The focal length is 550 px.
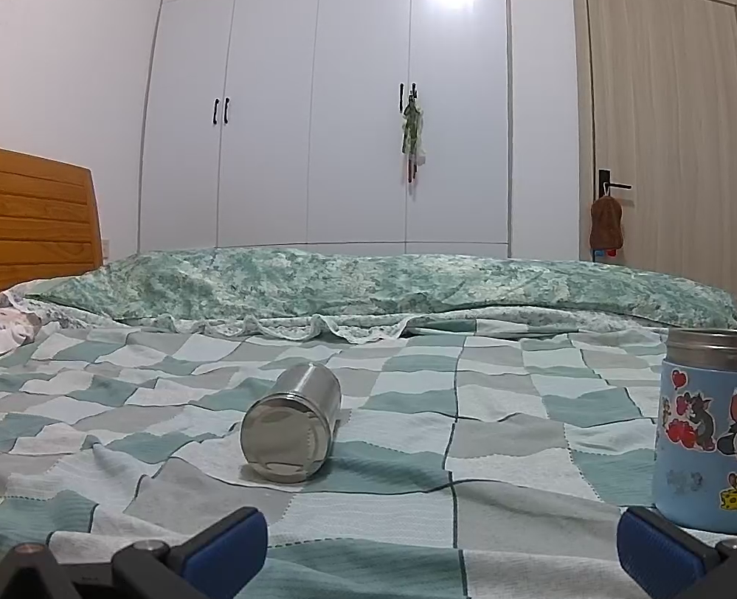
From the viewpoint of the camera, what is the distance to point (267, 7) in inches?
93.30

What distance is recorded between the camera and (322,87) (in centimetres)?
234.5

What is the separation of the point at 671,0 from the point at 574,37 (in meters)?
0.586

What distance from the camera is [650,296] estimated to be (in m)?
1.069

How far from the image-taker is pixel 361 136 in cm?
232.5

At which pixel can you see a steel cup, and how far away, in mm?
[292, 420], 366 mm

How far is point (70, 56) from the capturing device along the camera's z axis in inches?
73.39

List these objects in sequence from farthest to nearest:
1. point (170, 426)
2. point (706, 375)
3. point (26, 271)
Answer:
point (26, 271), point (170, 426), point (706, 375)

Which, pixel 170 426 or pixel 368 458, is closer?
pixel 368 458

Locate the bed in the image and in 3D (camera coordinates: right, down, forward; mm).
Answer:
(484,592), at (46, 123, 204)

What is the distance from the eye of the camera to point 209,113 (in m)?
2.434

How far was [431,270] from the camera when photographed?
3.917 feet

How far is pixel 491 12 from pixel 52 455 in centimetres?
245.4

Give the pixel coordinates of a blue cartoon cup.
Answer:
[721,434]

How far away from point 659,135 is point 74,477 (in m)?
2.478

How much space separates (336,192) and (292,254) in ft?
3.320

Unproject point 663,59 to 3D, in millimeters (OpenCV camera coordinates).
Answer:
(1293, -1161, 2101)

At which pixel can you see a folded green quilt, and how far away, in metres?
[373,286], 1.193 metres

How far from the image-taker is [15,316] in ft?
3.489

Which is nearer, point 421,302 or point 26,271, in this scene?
point 421,302

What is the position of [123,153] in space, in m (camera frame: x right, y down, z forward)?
(-1.165, -0.712, 2.362)
